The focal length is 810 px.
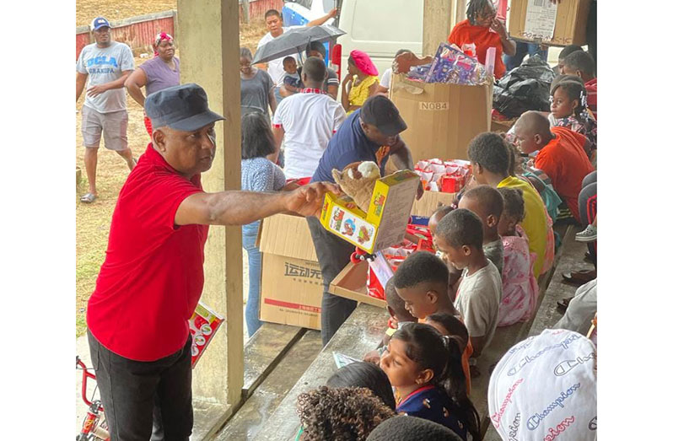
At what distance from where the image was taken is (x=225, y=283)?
183 inches

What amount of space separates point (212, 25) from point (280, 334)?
2755mm

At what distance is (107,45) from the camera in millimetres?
9992

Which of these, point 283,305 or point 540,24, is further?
point 540,24

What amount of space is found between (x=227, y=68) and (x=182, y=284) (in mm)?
1463

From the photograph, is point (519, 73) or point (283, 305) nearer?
point (283, 305)

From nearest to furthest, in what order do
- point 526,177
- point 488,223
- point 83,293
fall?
point 488,223 → point 526,177 → point 83,293

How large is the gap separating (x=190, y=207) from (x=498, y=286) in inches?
67.0

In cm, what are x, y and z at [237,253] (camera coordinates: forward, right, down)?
(474, -58, 19)

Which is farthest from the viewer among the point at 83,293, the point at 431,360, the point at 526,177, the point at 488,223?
the point at 83,293

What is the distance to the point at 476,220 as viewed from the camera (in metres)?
3.91

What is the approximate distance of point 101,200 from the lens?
1123 cm

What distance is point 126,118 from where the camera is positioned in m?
10.5

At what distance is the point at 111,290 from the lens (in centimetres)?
343

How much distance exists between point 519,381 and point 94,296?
1.95 meters

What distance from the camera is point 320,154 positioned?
698 cm

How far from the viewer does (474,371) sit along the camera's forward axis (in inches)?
159

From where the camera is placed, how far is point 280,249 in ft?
19.8

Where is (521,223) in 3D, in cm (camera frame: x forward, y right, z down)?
(486, 111, 2)

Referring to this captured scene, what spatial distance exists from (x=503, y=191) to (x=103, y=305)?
91.7 inches

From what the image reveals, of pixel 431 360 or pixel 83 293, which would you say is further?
pixel 83 293

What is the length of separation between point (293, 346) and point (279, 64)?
228 inches

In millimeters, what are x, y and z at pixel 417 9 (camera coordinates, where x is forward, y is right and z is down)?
(11461, 1151, -2982)
